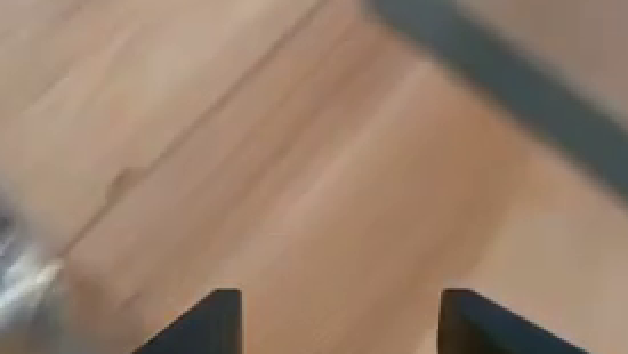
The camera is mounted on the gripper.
Do you think point column 106, row 138 or point column 5, row 282 is closer to the camera? Return JSON. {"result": "point column 5, row 282"}
Do you think point column 359, row 202 or point column 183, row 300 is closer to the camera? Return JSON. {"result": "point column 183, row 300"}
What's the camera's distance to point column 186, row 92? Use mm. Return JSON. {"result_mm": 192}
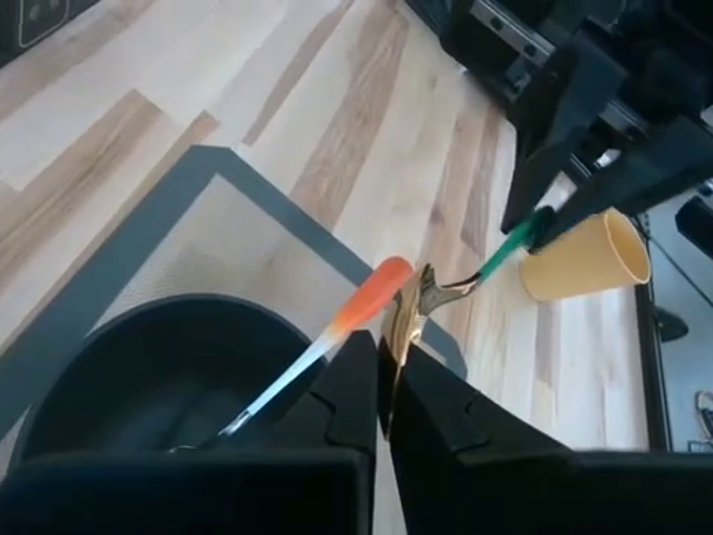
Do you think point column 281, row 140 or point column 238, row 238 is closer to the camera? Return JSON. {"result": "point column 238, row 238"}
Do you think point column 449, row 477 or point column 137, row 131 is closer to the camera? Return JSON. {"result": "point column 449, row 477"}
What's the camera's distance to point column 97, row 86? Use mm. Return JSON. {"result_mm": 304}
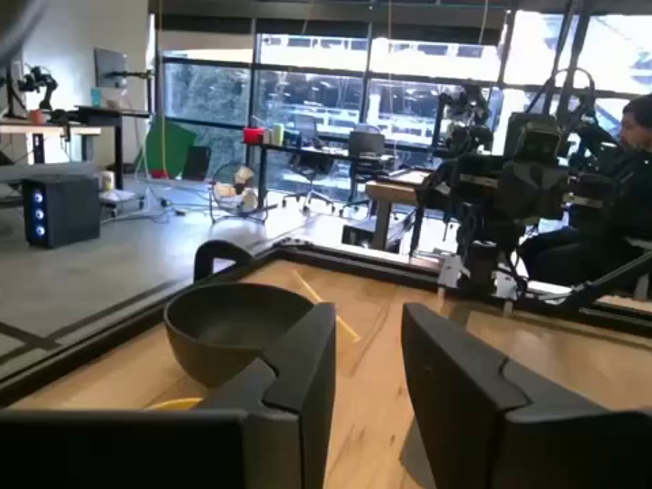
Do you think point column 379, row 158 or point column 488, row 340 is closer to the camera? Return JSON. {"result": "point column 488, row 340"}
Do you think point column 577, row 34 or point column 12, row 179 is closer to the camera? Return JSON. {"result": "point column 12, row 179"}
What's the camera's distance to point column 241, row 203? Use mm. Return JSON. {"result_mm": 4670}
